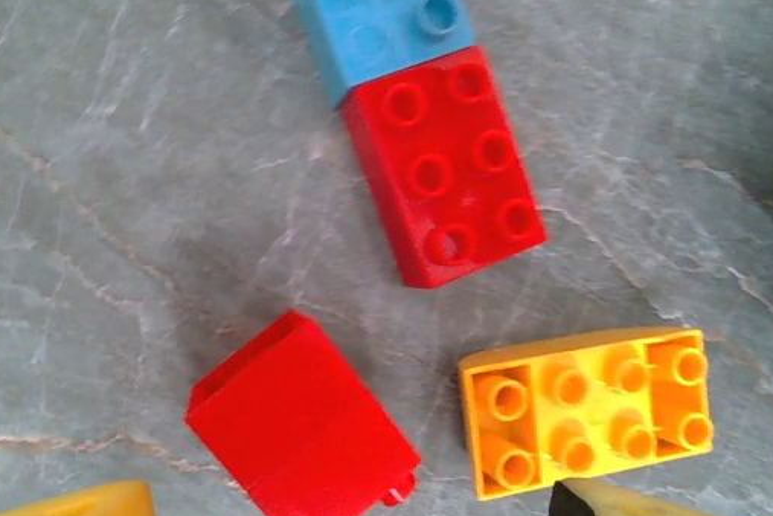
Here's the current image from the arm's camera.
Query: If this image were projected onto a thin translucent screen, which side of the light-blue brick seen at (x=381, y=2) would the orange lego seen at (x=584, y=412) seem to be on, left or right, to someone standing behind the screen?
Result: Left.
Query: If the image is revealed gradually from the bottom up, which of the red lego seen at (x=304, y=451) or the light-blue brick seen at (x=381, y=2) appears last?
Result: The light-blue brick.
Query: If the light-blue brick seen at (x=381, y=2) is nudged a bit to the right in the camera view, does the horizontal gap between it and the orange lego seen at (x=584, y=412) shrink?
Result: Yes.
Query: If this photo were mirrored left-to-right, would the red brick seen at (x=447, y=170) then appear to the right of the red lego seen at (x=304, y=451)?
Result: No.
